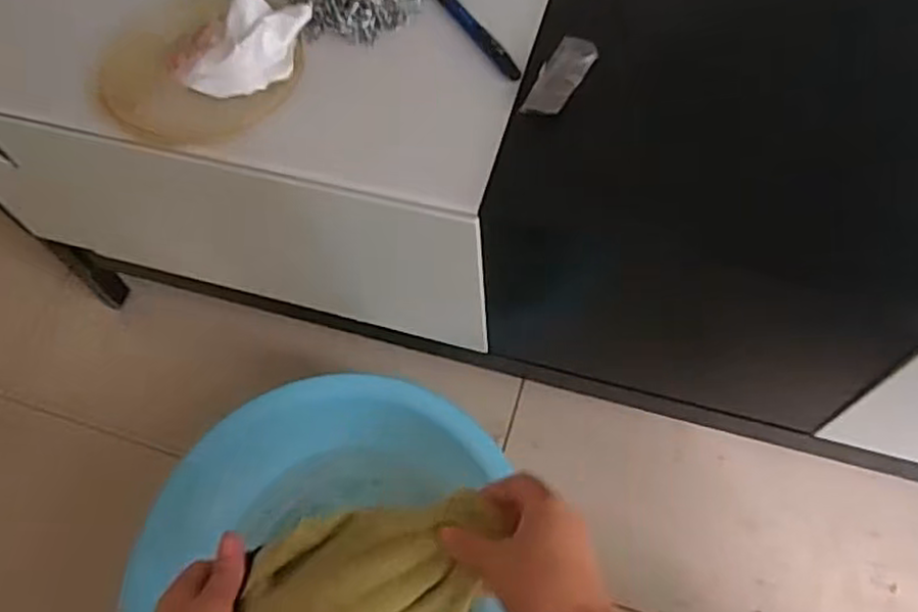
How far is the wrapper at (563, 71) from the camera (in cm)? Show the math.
Edge pixels: (585, 39), (532, 114)
True size ≈ 6.2 cm
Apparent size = √((585 - 532)² + (114 - 39)²) = 92 px
Focal length ≈ 720 px
Distance = focal length × true size / apparent size = 720 × 6.2 / 92 = 48.5 cm
